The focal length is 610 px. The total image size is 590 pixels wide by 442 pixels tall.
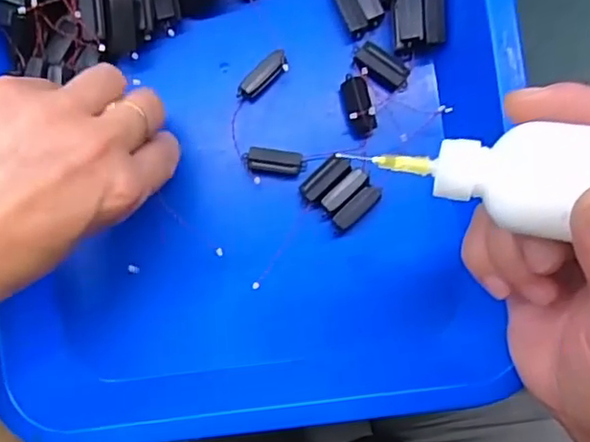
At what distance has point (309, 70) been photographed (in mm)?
338

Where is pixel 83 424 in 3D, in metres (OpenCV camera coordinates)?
(-0.106, 0.102, 0.291)

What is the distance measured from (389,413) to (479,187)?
146mm

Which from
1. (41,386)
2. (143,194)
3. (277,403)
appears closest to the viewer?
(143,194)

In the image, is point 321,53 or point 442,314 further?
point 321,53

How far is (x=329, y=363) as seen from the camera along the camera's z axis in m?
0.32

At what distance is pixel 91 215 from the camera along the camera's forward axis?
234 mm

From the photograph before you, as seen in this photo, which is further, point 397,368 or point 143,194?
point 397,368

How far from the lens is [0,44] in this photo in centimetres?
31.0

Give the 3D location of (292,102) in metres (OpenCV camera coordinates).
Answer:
(-0.002, -0.063, 0.338)

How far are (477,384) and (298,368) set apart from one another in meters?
0.09

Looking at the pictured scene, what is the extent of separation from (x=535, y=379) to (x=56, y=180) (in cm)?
21.4

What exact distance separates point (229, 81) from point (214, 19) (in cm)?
3.5

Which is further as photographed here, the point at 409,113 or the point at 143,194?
the point at 409,113

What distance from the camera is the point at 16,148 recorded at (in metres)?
0.22

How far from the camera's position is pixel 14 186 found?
0.22 m

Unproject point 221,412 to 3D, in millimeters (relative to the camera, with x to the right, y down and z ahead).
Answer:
(-39, 102, 316)

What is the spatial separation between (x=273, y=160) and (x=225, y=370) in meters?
0.12

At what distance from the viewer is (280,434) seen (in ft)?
1.59

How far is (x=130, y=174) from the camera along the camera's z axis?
0.800 feet

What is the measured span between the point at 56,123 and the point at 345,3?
173 millimetres

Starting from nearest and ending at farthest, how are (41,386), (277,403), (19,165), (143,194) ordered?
1. (19,165)
2. (143,194)
3. (41,386)
4. (277,403)

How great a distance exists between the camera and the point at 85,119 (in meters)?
0.24
